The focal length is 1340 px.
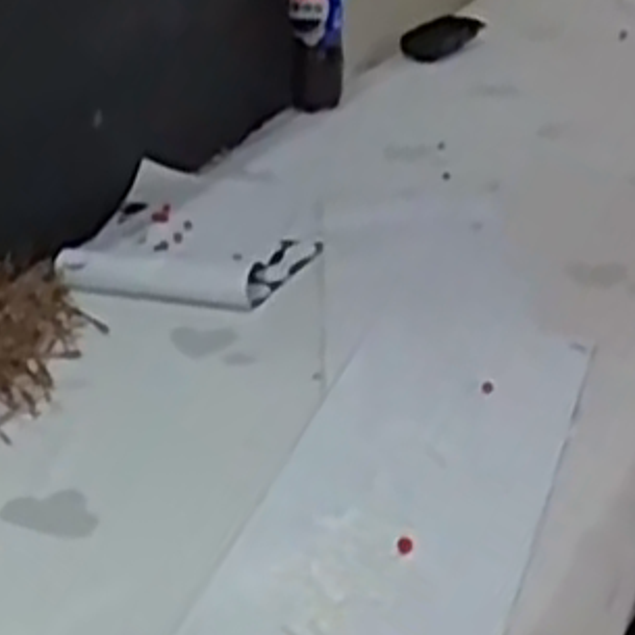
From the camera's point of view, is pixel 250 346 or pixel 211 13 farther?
pixel 211 13

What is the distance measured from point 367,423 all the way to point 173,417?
120mm

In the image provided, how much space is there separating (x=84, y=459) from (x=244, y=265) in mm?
276

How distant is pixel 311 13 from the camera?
4.125 feet

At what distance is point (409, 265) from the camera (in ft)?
3.23

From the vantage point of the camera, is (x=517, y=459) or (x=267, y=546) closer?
(x=267, y=546)

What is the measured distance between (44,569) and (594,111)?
85.8 cm

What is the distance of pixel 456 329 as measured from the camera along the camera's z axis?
2.930ft

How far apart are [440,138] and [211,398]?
476 millimetres

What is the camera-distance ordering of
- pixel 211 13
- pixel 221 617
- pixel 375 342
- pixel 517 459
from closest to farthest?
pixel 221 617 → pixel 517 459 → pixel 375 342 → pixel 211 13

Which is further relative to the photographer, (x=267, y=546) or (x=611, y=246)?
(x=611, y=246)

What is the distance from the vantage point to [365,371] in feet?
2.74

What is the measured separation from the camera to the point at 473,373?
0.84 m

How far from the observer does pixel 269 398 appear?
0.83 meters

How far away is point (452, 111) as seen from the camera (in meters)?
1.28

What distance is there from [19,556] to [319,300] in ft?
1.10

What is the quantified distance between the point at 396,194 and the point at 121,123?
233 millimetres

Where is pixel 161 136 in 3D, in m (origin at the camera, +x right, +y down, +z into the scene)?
(-0.131, -0.151, 1.123)

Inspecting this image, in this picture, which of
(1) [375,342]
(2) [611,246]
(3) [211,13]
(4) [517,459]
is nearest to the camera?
(4) [517,459]

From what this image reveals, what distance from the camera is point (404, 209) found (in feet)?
3.60

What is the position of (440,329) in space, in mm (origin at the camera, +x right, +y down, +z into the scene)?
(81, 9, 893)

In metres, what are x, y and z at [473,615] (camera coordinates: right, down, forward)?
(0.075, 0.143, 0.639)

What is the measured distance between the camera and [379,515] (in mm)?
700
